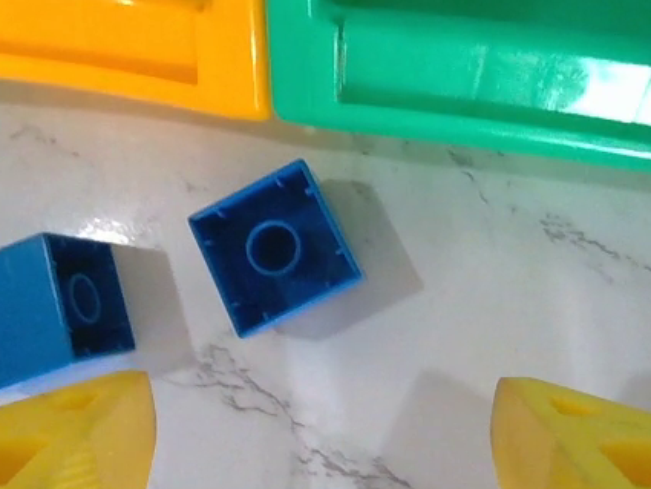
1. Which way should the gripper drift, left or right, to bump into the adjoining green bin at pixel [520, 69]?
Right
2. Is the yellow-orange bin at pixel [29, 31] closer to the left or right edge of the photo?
Left
